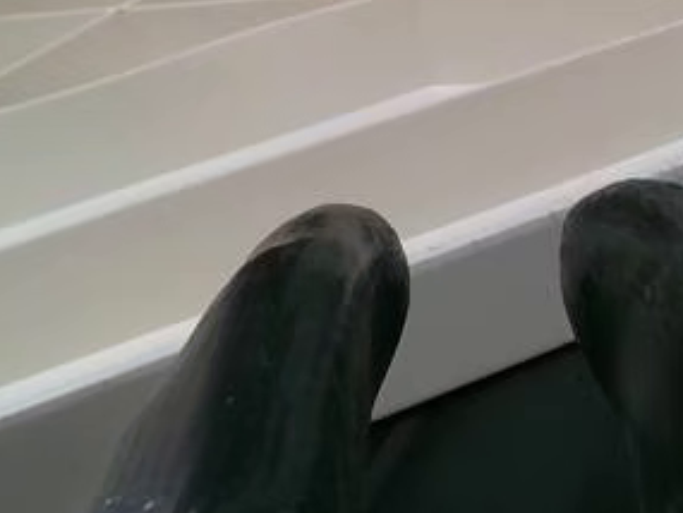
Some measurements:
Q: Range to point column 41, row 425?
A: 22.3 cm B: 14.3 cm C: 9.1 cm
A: B
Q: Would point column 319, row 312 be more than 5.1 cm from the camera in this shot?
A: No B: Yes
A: B
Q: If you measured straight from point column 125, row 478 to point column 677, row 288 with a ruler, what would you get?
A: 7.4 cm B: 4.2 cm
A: B
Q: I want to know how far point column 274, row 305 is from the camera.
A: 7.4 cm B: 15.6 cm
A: A
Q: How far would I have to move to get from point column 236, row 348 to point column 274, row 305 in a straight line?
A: 0.5 cm
